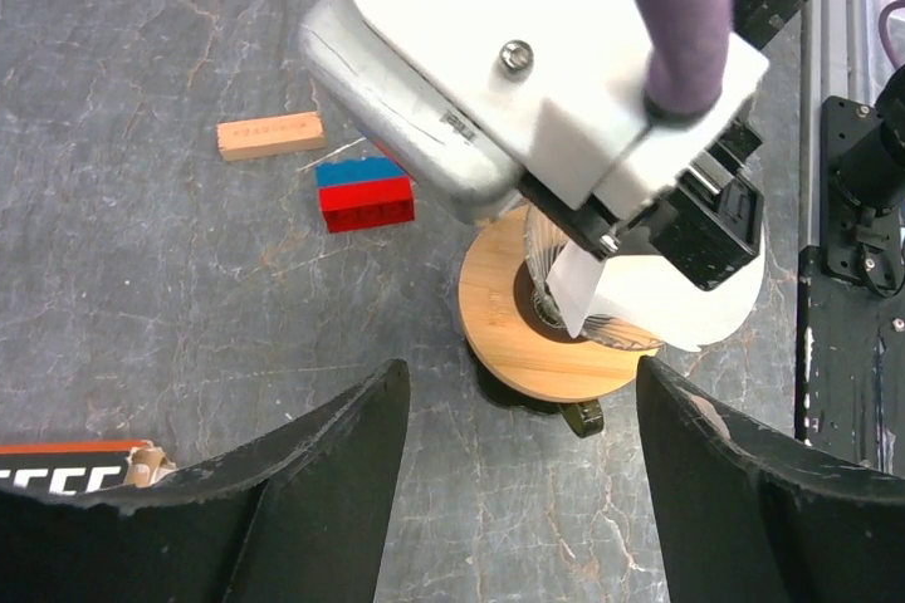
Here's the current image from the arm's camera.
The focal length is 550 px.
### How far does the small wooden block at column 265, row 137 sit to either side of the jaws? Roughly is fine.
For the small wooden block at column 265, row 137: 19 centimeters left.

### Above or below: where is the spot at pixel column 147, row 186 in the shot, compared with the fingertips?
The spot at pixel column 147, row 186 appears above the fingertips in the shot.

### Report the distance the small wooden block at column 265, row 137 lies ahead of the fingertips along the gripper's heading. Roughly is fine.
About 27 centimeters.

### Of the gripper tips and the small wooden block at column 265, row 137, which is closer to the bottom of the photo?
The gripper tips are closer to the bottom edge than the small wooden block at column 265, row 137.

